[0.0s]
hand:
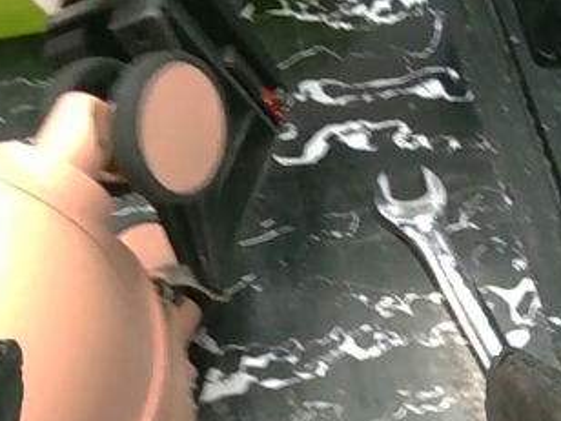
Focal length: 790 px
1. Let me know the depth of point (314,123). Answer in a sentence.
Point (314,123) appears at a camera distance of 51.7 cm.
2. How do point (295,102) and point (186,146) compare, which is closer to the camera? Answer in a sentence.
Comparing point (295,102) with point (186,146), the nearer to the camera is point (186,146).
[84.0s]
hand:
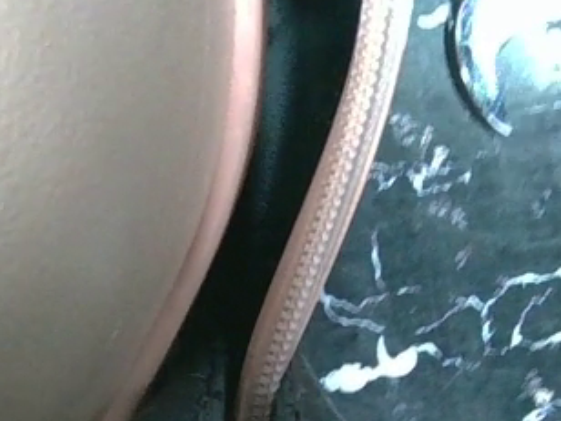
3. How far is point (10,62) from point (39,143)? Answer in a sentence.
The 3D distance between point (10,62) and point (39,143) comes to 1.1 cm.
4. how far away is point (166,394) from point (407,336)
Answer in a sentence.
Between point (407,336) and point (166,394), the distance is 13.4 cm.
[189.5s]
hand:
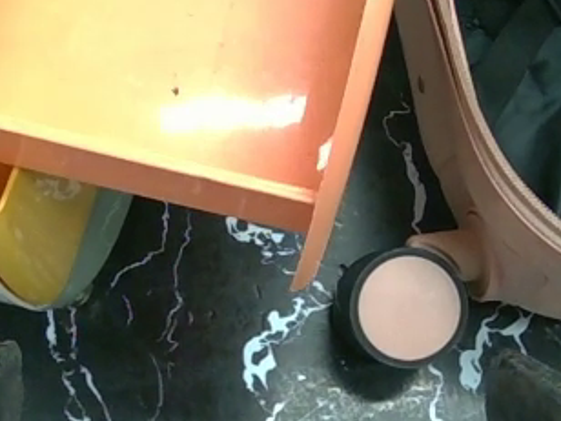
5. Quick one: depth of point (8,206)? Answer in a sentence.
Point (8,206) has a depth from the camera of 23.4 cm.
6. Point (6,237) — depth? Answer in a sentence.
The camera sees point (6,237) at a depth of 24.2 cm.
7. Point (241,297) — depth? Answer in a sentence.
The distance between the lens and point (241,297) is 40.0 cm.
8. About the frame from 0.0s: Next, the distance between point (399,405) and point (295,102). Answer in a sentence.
Measured in 3D, the distance from point (399,405) to point (295,102) is 21.4 cm.
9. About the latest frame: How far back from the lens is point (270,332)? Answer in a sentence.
Point (270,332) sits 39.3 cm from the camera.
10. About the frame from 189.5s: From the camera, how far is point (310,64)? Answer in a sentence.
The distance between the lens and point (310,64) is 24.9 cm.
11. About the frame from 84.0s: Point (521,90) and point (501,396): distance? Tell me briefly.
Straight-line distance, point (521,90) to point (501,396): 8.9 cm.
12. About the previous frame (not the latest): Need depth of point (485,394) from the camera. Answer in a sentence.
The distance between the lens and point (485,394) is 23.3 cm.
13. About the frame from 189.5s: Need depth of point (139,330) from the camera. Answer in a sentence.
The camera sees point (139,330) at a depth of 39.0 cm.
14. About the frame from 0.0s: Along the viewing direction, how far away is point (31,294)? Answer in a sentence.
The camera is separated from point (31,294) by 23.0 cm.
